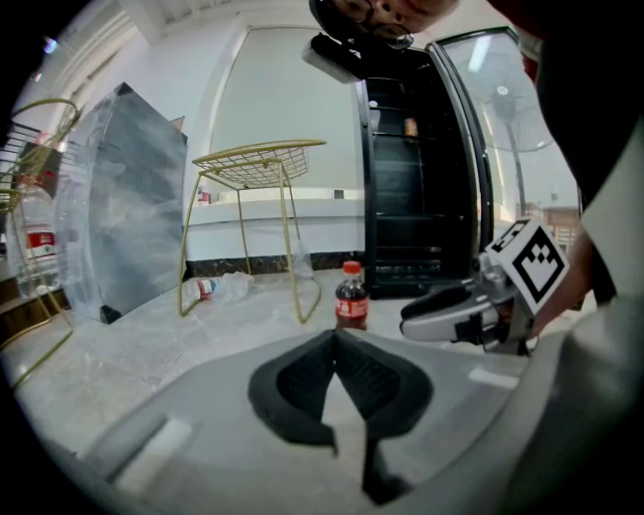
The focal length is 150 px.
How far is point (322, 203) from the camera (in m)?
0.769
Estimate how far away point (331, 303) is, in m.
0.449
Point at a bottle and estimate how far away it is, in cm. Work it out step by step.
Location: (352, 299)
Edges: (336, 295), (367, 295)
Size in the image = 367 - 336 = 31 px
Actual size: about 5.3 cm
Depth = focal length * actual size / size in the image = 150 * 5.3 / 31 = 25.6 cm
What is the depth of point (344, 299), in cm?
25.0
